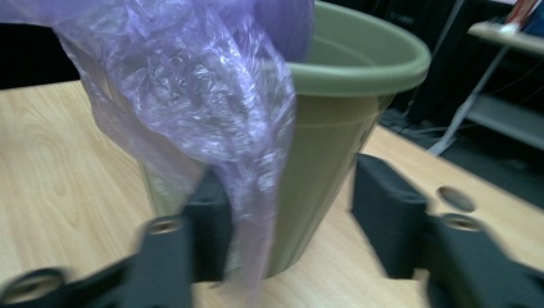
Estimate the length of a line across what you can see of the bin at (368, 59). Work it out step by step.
Real size ≈ 23.1 cm
Edges: (269, 275), (379, 19)
Size in the image = √((379 − 269)² + (275 − 19)²) = 279 px
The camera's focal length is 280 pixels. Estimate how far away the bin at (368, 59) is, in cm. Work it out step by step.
Depth = focal length × real size ÷ size in the image = 280 × 23.1 ÷ 279 = 23.2 cm
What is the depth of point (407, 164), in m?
0.428
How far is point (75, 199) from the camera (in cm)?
28.2
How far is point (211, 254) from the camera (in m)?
0.070
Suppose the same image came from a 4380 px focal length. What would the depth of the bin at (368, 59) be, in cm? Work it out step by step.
Depth = focal length × real size ÷ size in the image = 4380 × 23.1 ÷ 279 = 362.6 cm
